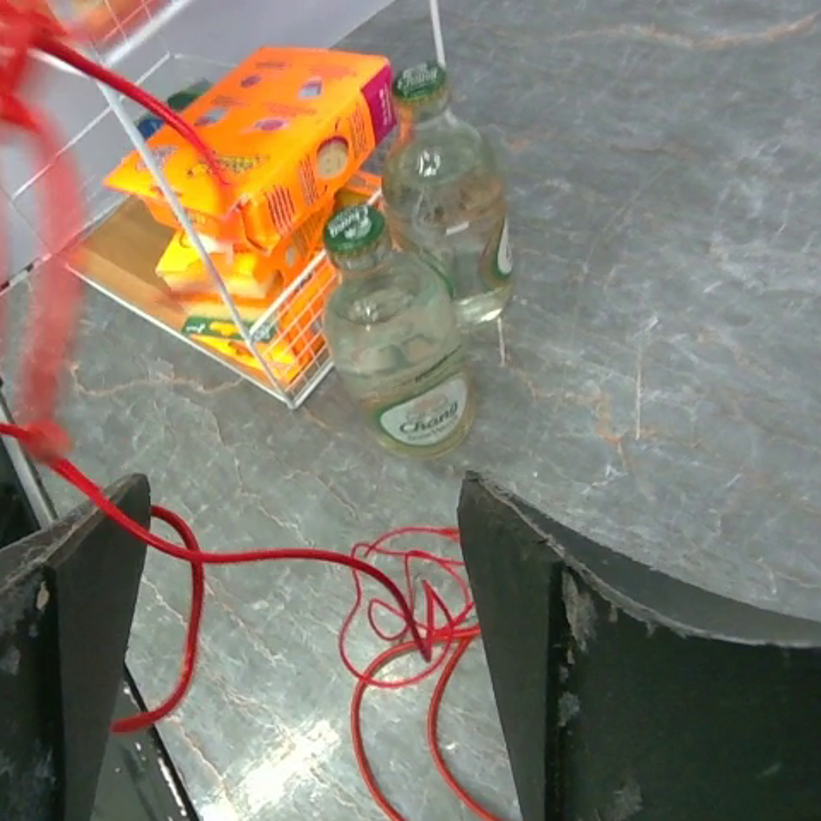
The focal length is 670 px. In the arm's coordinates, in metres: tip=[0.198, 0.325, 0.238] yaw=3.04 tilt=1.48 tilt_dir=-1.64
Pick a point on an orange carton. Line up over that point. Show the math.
Orange carton: at (293, 120)
Going straight down, the gripper lands at: (450, 693)
Offset right in the picture: about -0.030 m
Offset up in the picture: about 0.270 m
Picture right, in the arm's axes = (cos(yaw), sin(yaw)) = (cos(3.04), sin(3.04)) = (-0.995, 0.101)
Picture up, in the arm's axes = (-sin(yaw), cos(yaw)) = (-0.101, -0.995)
Move = offset right * picture right + offset up * picture up = -0.030 * (-0.995, 0.101) + 0.270 * (-0.101, -0.995) = (0.003, -0.272) m
New position = tip + move = (0.198, 0.325) + (0.003, -0.272) = (0.201, 0.053) m
Distance to move = sqrt(0.003^2 + (-0.272)^2) = 0.272 m
Lined up before the move (within 0.02 m)? 0.272 >= 0.02, so no
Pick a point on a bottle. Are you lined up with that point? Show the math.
Bottle: at (392, 332)
Going straight down, the gripper lands at: (450, 693)
Offset right in the picture: about 0.008 m (as if seen from straight overhead; perspective puts the point's pixel left of the landing spot)
Offset up in the picture: about 0.132 m
Picture right, in the arm's axes = (cos(yaw), sin(yaw)) = (cos(3.04), sin(3.04)) = (-0.995, 0.101)
Picture up, in the arm's axes = (-sin(yaw), cos(yaw)) = (-0.101, -0.995)
Move = offset right * picture right + offset up * picture up = 0.008 * (-0.995, 0.101) + 0.132 * (-0.101, -0.995) = (-0.021, -0.131) m
New position = tip + move = (0.198, 0.325) + (-0.021, -0.131) = (0.177, 0.194) m
Distance to move = sqrt((-0.021)^2 + (-0.131)^2) = 0.133 m
Lined up (within 0.02 m)? 0.133 >= 0.02, so no
